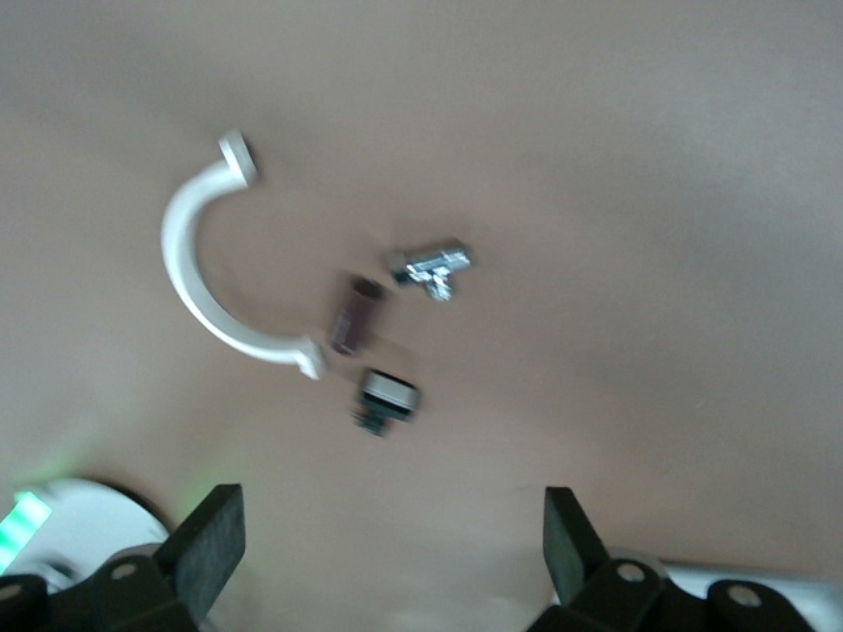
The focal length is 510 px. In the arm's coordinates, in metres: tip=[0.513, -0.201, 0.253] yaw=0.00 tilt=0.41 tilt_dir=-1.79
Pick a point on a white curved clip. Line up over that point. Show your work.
White curved clip: pixel (186, 273)
Where the gripper would land: (443, 244)
Offset right in the picture ≈ -0.209 m
Offset up in the picture ≈ -0.025 m
Picture right, in the arm's axes = (cos(yaw), sin(yaw)) = (cos(0.00), sin(0.00)) = (1.000, 0.000)
Picture up, in the arm's axes = (-sin(yaw), cos(yaw)) = (0.000, 1.000)
Move = offset right × picture right + offset up × picture up = -0.209 × (1.000, 0.000) + (-0.025) × (0.000, 1.000) = (-0.209, -0.025) m
Goal = tip + move = (0.513, -0.201) + (-0.209, -0.025) = (0.304, -0.226) m
Distance to move = √((-0.209)² + (-0.025)²) = 0.210 m
Lined up before moving (within 0.02 m)? 0.210 ≥ 0.02, so no
